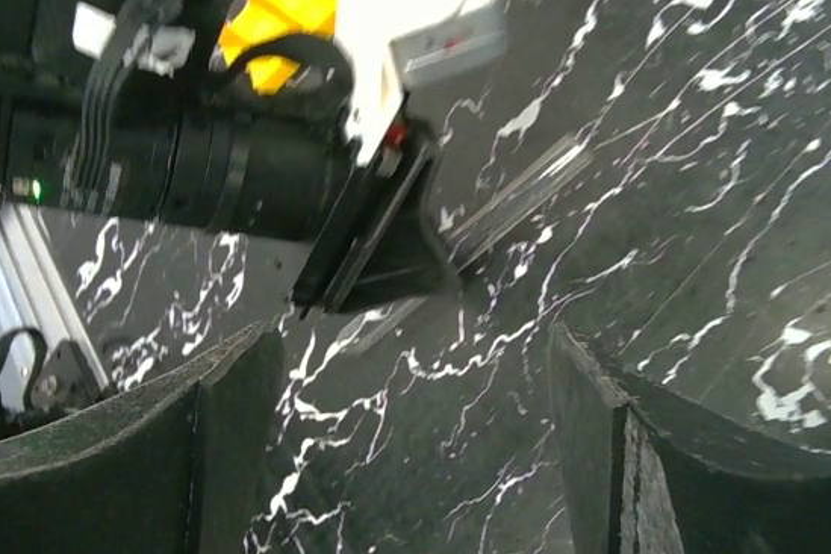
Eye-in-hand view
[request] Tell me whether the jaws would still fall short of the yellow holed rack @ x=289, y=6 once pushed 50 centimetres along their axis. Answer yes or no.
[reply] No.
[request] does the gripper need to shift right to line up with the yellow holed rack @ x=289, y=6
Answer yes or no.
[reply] No.
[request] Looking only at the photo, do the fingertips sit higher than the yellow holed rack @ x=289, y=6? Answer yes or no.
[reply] No.
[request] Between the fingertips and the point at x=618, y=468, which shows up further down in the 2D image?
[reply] The point at x=618, y=468.
